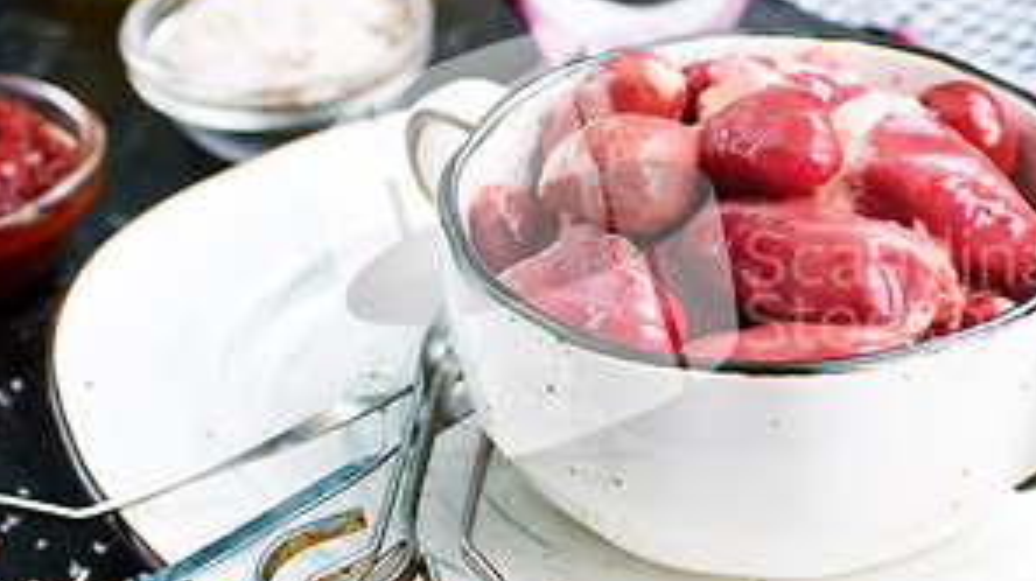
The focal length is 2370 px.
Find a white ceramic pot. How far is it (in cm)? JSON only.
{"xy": [789, 418], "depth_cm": 40.2}
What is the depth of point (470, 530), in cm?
44.3
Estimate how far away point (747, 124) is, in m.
0.433
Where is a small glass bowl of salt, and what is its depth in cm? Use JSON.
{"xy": [278, 43], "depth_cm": 62.7}
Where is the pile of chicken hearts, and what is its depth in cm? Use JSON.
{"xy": [771, 211], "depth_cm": 42.7}
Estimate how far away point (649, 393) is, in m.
0.401
